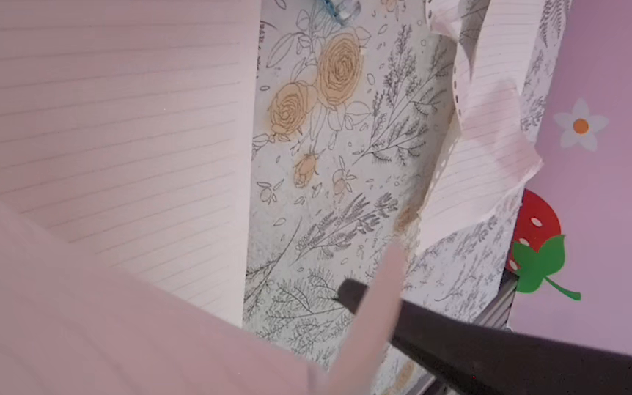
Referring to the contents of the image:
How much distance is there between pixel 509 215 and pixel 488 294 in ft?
0.340

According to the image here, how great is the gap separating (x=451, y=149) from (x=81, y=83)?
256 millimetres

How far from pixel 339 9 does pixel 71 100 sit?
12.8 cm

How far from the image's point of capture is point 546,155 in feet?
2.067

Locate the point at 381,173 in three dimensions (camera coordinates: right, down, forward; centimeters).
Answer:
(4.4, -1.6, 32.8)

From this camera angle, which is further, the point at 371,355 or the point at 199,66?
the point at 199,66

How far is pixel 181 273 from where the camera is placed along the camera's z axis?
22.1 cm

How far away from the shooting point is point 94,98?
0.161 m

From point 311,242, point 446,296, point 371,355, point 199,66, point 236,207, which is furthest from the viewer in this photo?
point 446,296

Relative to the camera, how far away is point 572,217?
633 millimetres

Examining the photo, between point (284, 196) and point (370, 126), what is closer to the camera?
point (284, 196)

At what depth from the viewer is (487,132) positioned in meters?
0.396

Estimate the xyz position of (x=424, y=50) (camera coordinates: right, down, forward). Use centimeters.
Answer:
(7.0, -8.9, 31.2)

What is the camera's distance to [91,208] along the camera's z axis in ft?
0.577

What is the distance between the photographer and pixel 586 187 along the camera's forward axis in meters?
0.610

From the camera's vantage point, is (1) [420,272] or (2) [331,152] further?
(1) [420,272]

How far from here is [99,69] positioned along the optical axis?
15.8cm

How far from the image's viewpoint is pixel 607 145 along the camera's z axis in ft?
1.890

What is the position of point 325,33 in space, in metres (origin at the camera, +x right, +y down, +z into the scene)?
(0.005, -0.075, 0.236)

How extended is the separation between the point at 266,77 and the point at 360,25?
64mm

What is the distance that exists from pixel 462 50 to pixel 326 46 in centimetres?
13.7

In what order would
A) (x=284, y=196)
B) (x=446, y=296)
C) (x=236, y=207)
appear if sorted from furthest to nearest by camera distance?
(x=446, y=296) > (x=284, y=196) > (x=236, y=207)

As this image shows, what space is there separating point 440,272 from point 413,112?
7.91 inches
